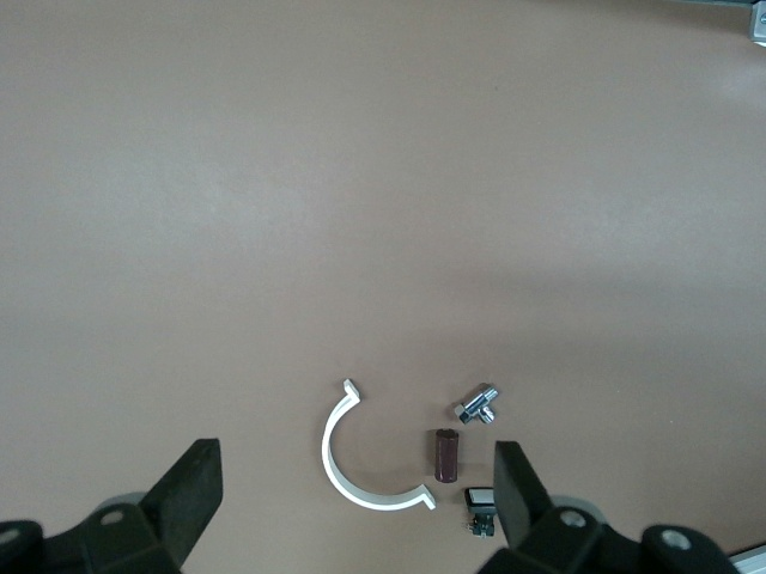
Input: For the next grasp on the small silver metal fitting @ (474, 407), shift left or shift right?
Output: right
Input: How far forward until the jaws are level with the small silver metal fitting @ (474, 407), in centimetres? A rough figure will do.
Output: roughly 41 centimeters
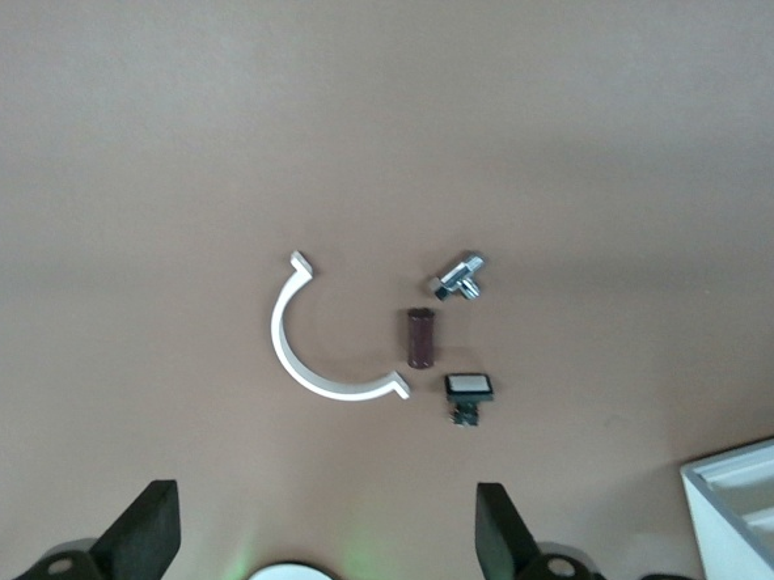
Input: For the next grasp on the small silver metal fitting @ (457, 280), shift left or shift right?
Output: right
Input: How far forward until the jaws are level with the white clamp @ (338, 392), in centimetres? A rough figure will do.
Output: roughly 41 centimeters
